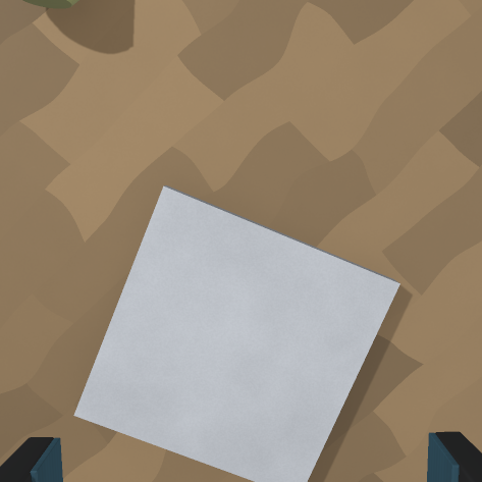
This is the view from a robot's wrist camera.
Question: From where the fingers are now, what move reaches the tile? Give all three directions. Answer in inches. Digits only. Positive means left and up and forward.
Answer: (+0.2, +0.4, +3.0)

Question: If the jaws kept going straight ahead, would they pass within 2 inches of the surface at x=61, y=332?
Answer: No

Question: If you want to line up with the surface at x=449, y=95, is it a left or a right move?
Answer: right

